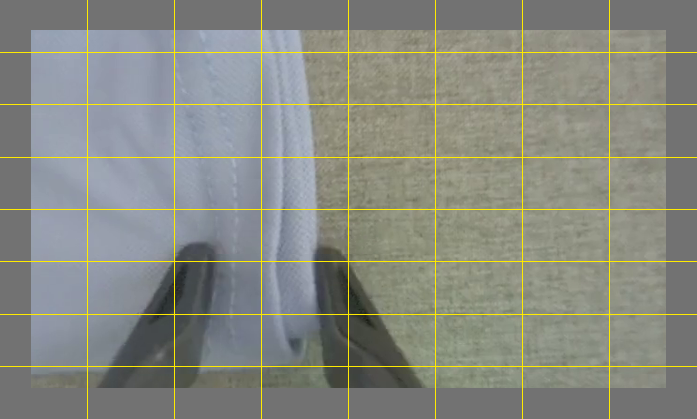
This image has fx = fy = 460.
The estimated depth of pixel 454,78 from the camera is 10.1 cm.
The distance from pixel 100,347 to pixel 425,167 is 8.1 cm.
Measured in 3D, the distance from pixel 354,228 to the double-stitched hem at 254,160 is 2.5 cm.
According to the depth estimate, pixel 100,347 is 9.5 cm from the camera.
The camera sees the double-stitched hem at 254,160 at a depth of 9.8 cm.
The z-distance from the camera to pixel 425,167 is 10.0 cm.
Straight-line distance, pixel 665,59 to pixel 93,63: 12.0 cm.
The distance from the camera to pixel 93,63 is 9.3 cm.
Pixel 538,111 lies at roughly 10.4 cm from the camera.
